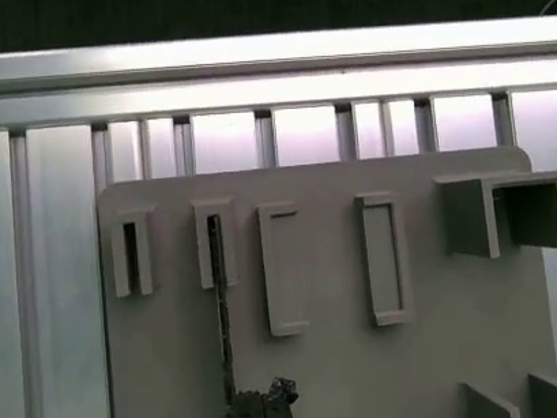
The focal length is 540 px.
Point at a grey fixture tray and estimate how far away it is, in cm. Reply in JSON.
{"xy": [413, 343], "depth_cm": 25.1}
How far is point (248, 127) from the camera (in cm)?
26.0
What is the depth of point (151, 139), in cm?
25.9
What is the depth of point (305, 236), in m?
0.252
